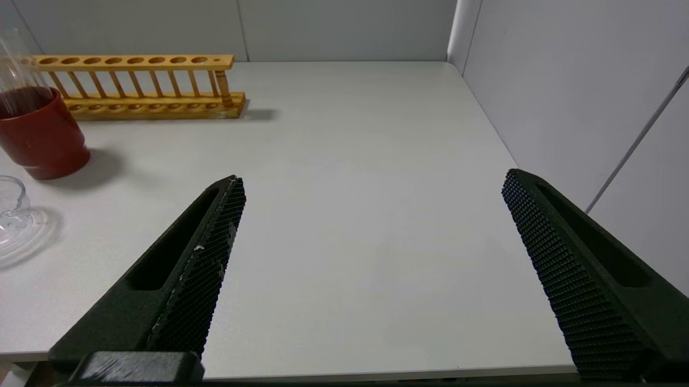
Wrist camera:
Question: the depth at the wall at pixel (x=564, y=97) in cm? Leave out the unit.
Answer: 39.9

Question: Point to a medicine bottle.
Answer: medicine bottle not visible

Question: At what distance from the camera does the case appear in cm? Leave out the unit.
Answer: not in the image

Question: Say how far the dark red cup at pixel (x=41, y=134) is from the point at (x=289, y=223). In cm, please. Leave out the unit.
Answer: 28.7

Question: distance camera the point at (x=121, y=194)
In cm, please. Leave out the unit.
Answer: 39.9

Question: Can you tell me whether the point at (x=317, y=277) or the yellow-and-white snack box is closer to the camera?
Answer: not in frame

